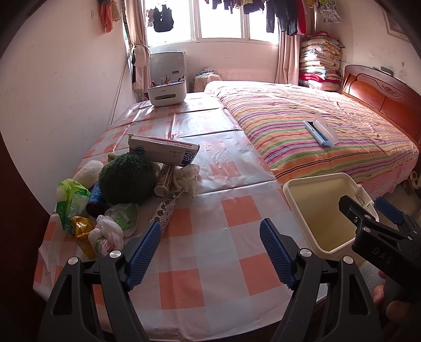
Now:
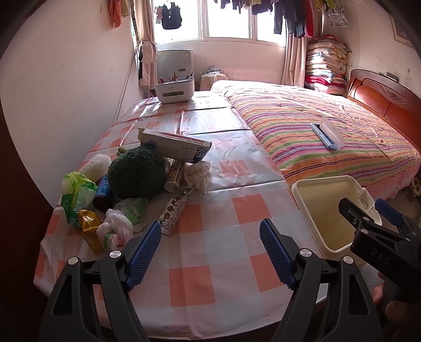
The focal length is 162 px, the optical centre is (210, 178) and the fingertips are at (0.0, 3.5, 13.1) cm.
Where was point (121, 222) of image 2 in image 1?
[110, 227]
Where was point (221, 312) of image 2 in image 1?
[210, 316]
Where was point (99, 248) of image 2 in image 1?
[92, 253]
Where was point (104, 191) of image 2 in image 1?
[96, 197]
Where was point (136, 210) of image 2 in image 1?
[126, 215]
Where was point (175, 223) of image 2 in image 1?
[165, 227]
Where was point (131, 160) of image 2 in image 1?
[120, 166]
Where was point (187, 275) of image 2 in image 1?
[176, 278]
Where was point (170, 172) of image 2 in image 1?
[159, 176]
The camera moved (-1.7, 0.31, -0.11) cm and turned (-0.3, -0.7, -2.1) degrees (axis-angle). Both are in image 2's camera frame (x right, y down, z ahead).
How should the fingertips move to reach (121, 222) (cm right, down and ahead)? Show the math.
In image 1: (110, 227)
Lens distortion: too large to triangulate
Depth ≈ 18.1 cm
Right of the camera ≈ -11.6 cm
Down from the camera ≈ 5.6 cm
From the fingertips = (right, down, depth) - fingertips = (-11.6, 5.6, 18.1) - (0.0, 3.5, 13.1) = (-11.6, 2.1, 5.0) cm
Between the fingers? no
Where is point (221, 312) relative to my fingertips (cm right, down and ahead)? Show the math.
In image 1: (210, 316)
Lens distortion: too large to triangulate
Depth ≈ 14.6 cm
Right of the camera ≈ 1.3 cm
Down from the camera ≈ 16.3 cm
From the fingertips = (right, down, depth) - fingertips = (1.3, 16.3, 14.6) - (0.0, 3.5, 13.1) = (1.3, 12.8, 1.5) cm
Between the fingers? no
